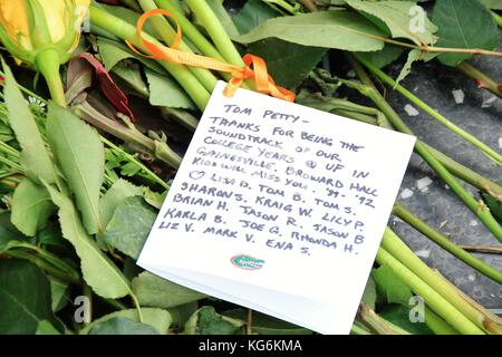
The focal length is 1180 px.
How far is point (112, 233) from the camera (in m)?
0.53
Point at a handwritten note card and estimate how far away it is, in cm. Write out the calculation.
Position in the image: (279, 210)
Edges: (143, 250), (404, 172)
Size in the image = √((404 - 143)² + (250 - 172)²) = 272 px
True size ≈ 12.5 cm
Depth = focal length × true size / size in the image = 1180 × 12.5 / 272 = 54.2 cm
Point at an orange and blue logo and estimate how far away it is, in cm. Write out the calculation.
Position in the image: (247, 262)
Edges: (230, 259), (262, 264)
Size in the image = √((262 - 230)² + (264 - 259)²) = 32 px
True size ≈ 1.5 cm
Depth = focal length × true size / size in the image = 1180 × 1.5 / 32 = 55.3 cm
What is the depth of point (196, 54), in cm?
61.2
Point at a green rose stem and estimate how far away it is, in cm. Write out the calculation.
Position in the image: (136, 41)
Edges: (90, 6), (208, 98)
Size in the image = √((208 - 90)² + (98 - 6)²) = 150 px
True size ≈ 7.5 cm
Depth = focal length × true size / size in the image = 1180 × 7.5 / 150 = 59.0 cm
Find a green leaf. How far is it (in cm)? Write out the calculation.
Position in the image: (321, 31)
Edges: (239, 36), (386, 36)
Size in the image = 386 - 239 = 147 px
True size ≈ 7.5 cm
Depth = focal length × true size / size in the image = 1180 × 7.5 / 147 = 60.2 cm
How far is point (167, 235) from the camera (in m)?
0.54
